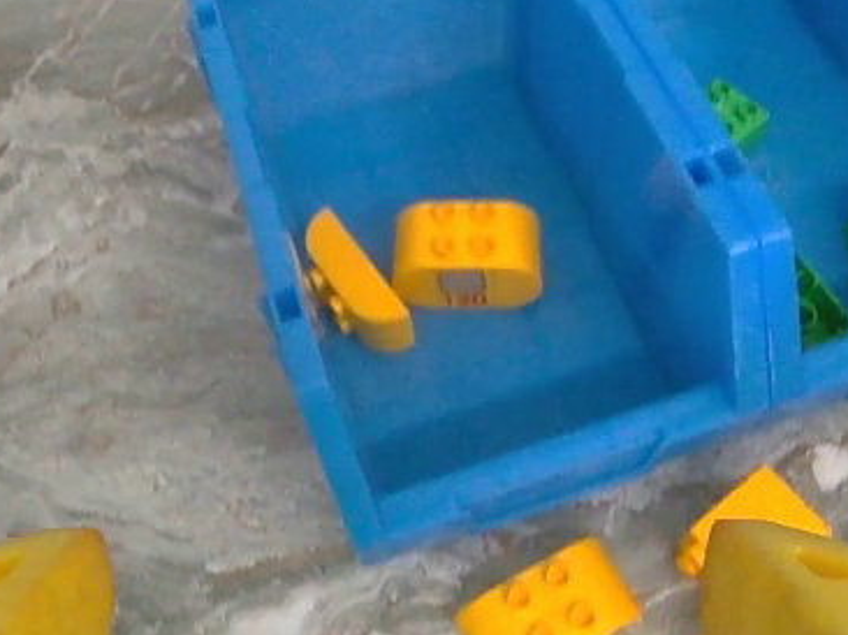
How much approach distance remains between the fingertips and the orange brick @ (x=545, y=615), in centimetres?
=> 16.3 centimeters
Tell me the horizontal and vertical moves to align the end effector with the orange brick @ (x=545, y=615). Measure in centimetres.
=> right by 5.2 centimeters, down by 18.8 centimeters
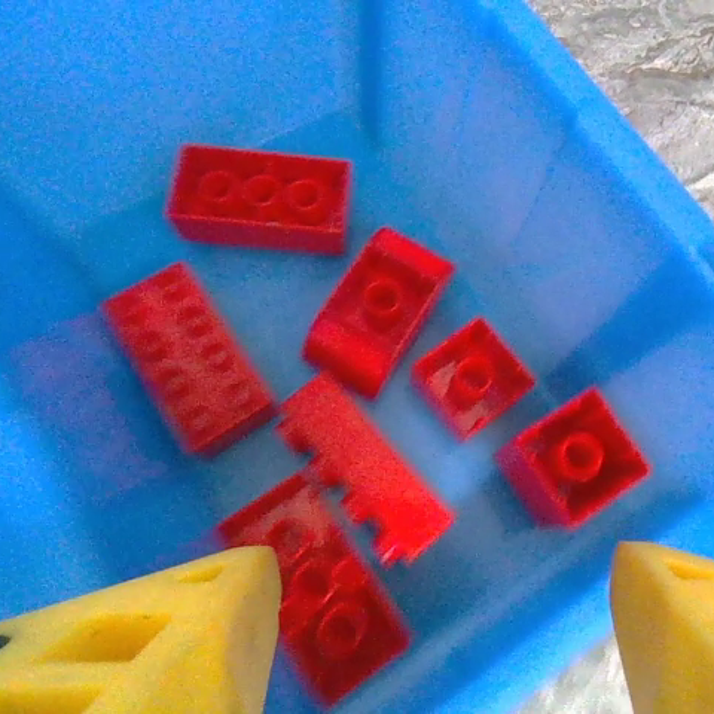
How much approach distance remains between the fingertips and the red legos @ (x=383, y=305), in centimetres?
=> 13.5 centimeters
Tell me the horizontal and vertical moves to align the end effector with the blue bin @ (x=621, y=253). Measure in centimetres.
=> right by 4.5 centimeters, up by 3.2 centimeters
